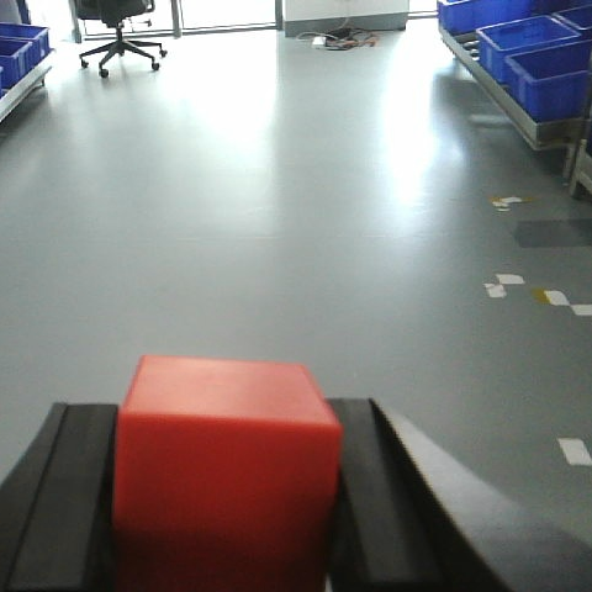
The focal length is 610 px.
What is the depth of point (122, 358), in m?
1.68
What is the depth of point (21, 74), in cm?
330.2
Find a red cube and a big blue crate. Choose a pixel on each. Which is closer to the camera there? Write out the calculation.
Red cube: at (228, 449), depth ~ 8.9 cm
Big blue crate: at (532, 33), depth ~ 279.7 cm
Depths: 8.9 < 279.7
Closer: red cube
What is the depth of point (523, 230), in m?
2.05
